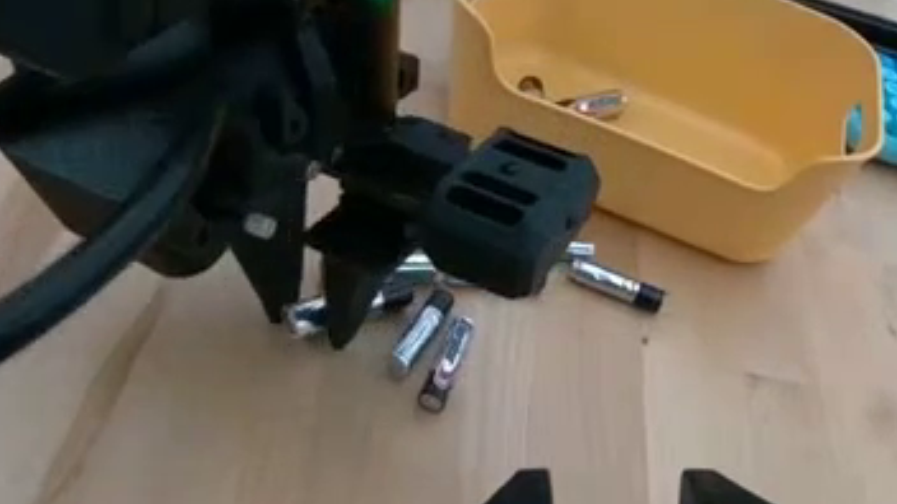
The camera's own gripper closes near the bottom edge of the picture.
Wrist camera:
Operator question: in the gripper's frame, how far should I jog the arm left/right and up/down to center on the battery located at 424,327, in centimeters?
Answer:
5.6 centimeters to the left / 4.6 centimeters down
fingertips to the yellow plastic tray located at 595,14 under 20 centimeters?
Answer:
no
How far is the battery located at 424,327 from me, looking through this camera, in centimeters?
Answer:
31.9 centimeters
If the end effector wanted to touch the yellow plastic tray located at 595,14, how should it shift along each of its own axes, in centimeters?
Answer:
2.0 centimeters to the right / 7.4 centimeters up / 41.4 centimeters forward
